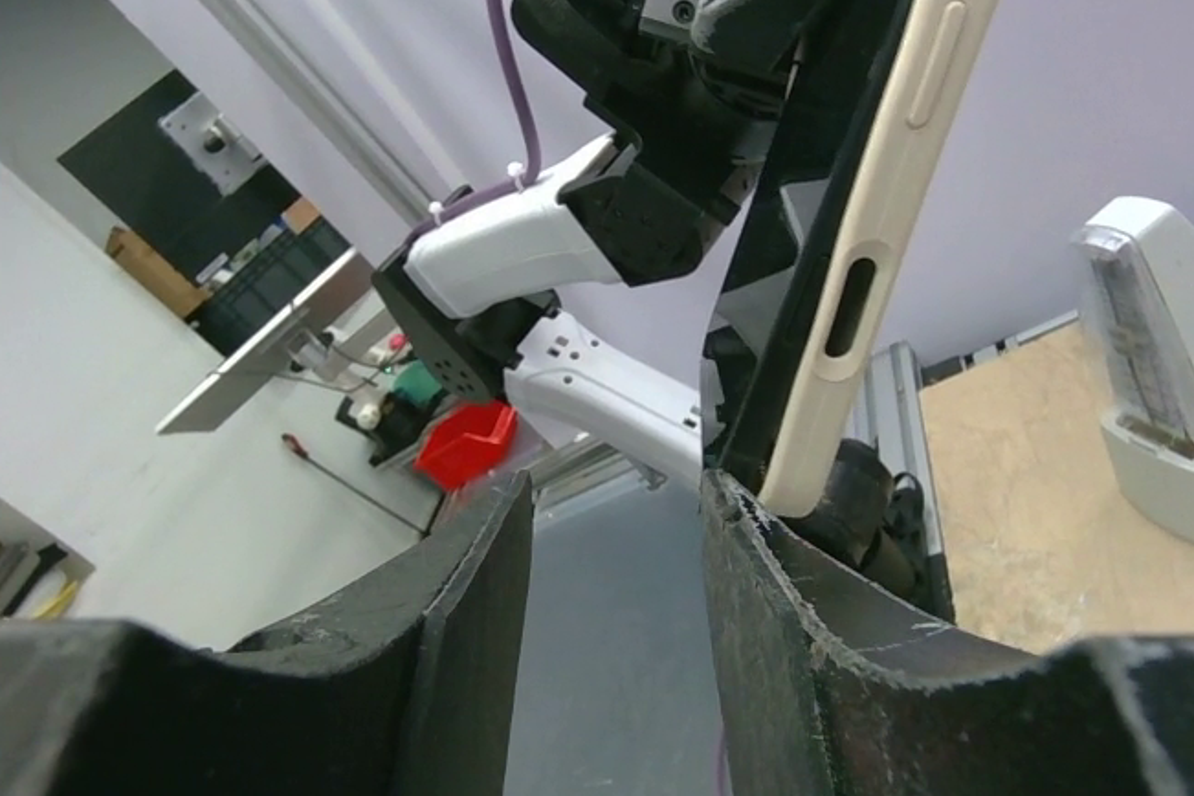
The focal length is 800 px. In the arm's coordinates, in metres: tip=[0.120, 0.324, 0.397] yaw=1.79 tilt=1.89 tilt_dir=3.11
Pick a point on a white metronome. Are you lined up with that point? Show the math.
White metronome: pixel (1193, 397)
Spot straight below the gripper: below the image
Gap right in the image: about 0.189 m
Gap up in the image: about 0.247 m
Image right, in the arm's axes = (cos(yaw), sin(yaw)) = (cos(1.79), sin(1.79)) = (-0.217, 0.976)
Image up, in the arm's axes = (-sin(yaw), cos(yaw)) = (-0.976, -0.217)
Move = gap right * image right + gap up * image up = 0.189 * (-0.217, 0.976) + 0.247 * (-0.976, -0.217) = (-0.282, 0.131) m
Goal = tip + move = (0.120, 0.324) + (-0.282, 0.131) = (-0.162, 0.455) m
Length of the move = sqrt((-0.282)^2 + 0.131^2) = 0.311 m
Lined up (within 0.02 m)? 0.311 >= 0.02, so no
